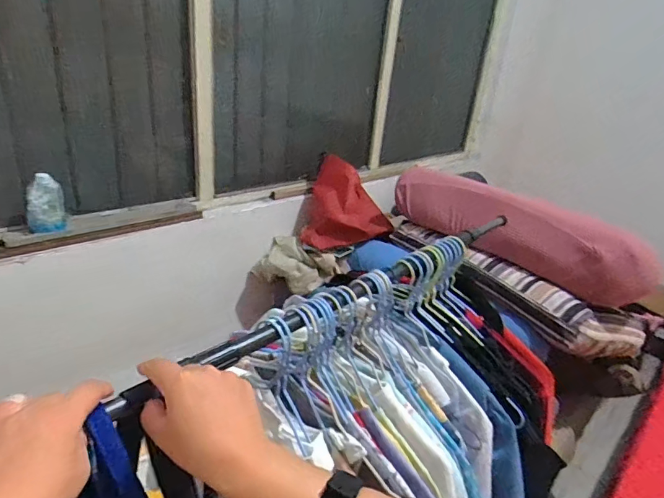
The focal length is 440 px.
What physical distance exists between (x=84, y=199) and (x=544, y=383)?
1211 mm

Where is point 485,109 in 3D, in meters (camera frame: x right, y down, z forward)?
(0.897, -0.812, 2.585)

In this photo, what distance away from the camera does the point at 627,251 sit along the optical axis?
3.651ft

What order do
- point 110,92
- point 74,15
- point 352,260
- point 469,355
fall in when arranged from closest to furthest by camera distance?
point 469,355
point 74,15
point 110,92
point 352,260

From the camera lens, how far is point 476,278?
1318mm

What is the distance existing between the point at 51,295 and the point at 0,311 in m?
0.12

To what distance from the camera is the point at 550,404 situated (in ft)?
2.56

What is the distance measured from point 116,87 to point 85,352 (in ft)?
2.49

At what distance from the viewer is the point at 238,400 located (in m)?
0.36

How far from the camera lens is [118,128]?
4.068 ft

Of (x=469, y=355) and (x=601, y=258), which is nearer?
(x=469, y=355)

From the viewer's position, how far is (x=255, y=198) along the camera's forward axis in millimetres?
1595

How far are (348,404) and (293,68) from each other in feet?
4.54

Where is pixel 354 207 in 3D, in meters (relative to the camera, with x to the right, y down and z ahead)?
(0.078, -0.145, 1.541)

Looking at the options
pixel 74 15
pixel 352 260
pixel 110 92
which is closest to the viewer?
pixel 74 15

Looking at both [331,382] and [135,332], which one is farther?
[135,332]

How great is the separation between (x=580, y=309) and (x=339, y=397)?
828mm

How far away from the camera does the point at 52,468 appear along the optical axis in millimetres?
290

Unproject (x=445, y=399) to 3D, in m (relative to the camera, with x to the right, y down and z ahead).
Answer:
(0.169, 0.226, 0.664)

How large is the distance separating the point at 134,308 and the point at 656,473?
1.67m

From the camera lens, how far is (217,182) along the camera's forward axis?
1.47 metres

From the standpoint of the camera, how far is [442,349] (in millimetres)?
715

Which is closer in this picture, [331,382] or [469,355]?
[331,382]
